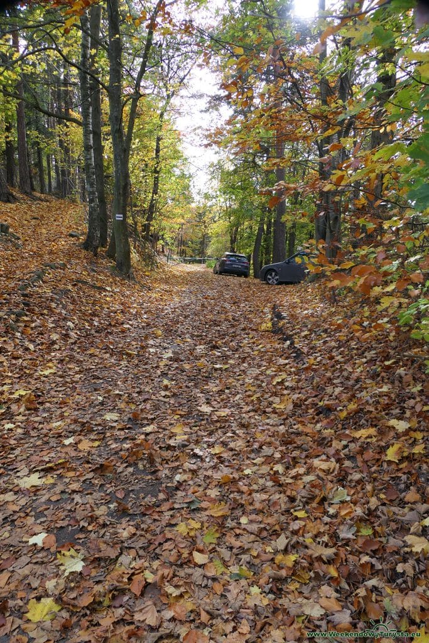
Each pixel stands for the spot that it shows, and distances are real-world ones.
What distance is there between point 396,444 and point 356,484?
1.85 ft

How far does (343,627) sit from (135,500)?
189 centimetres

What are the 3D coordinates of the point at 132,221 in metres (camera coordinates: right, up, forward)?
(-4.10, 4.97, 18.14)

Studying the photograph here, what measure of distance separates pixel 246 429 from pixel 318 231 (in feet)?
27.4

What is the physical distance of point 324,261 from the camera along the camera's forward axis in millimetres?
3188

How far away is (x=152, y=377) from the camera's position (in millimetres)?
5918

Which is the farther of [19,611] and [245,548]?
[245,548]

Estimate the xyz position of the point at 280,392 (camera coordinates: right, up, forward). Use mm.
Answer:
(954, -1022, 5262)

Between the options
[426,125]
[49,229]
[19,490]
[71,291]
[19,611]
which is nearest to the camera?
[426,125]

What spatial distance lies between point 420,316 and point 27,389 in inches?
219

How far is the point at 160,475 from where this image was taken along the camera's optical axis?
365 cm

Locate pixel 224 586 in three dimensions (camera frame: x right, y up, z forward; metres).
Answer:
(0.07, -1.83, 2.51)

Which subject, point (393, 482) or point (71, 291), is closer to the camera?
point (393, 482)

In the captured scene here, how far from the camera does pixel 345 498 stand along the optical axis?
10.2 ft

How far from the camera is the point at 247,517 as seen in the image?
3.12 m

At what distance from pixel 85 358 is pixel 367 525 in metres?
5.00

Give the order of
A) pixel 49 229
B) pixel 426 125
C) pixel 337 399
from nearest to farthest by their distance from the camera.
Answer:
1. pixel 426 125
2. pixel 337 399
3. pixel 49 229

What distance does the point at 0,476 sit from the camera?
3.50 m

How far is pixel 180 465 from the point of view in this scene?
12.5ft

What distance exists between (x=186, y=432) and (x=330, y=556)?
2147 millimetres

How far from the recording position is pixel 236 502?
3.29 m

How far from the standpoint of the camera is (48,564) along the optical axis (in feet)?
8.63

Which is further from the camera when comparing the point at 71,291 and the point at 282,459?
the point at 71,291
